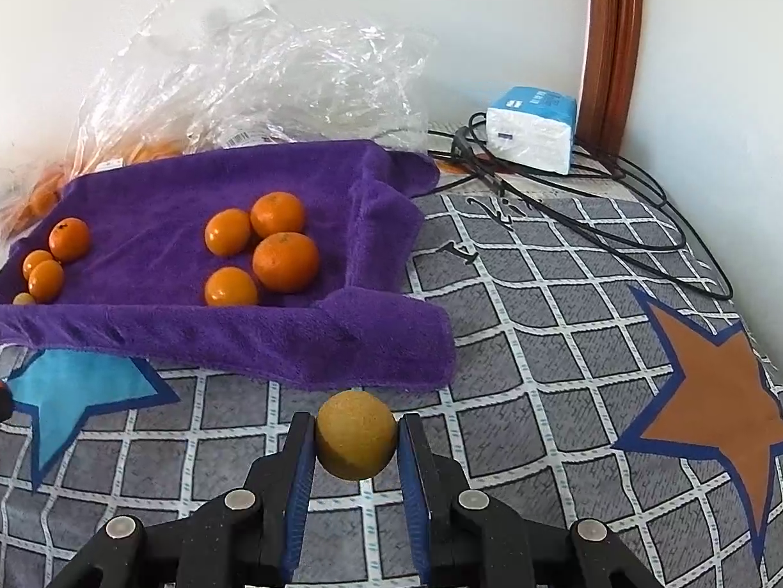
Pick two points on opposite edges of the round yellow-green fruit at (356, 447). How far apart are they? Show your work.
Actual size ≈ 2.7 cm
Opposite edges: (356, 391), (356, 480)
Size in the image = 480 - 391 = 89 px
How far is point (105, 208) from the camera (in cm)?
33.6
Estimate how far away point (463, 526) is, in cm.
7.0
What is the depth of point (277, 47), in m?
0.34
